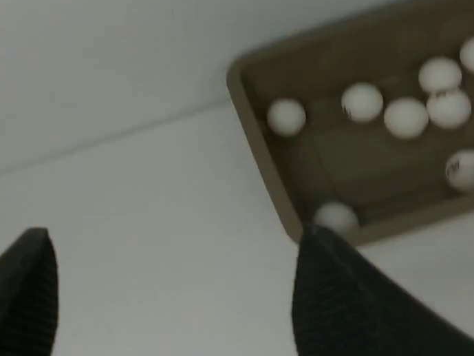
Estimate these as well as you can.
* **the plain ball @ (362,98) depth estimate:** 0.610 m
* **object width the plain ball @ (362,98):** 0.038 m
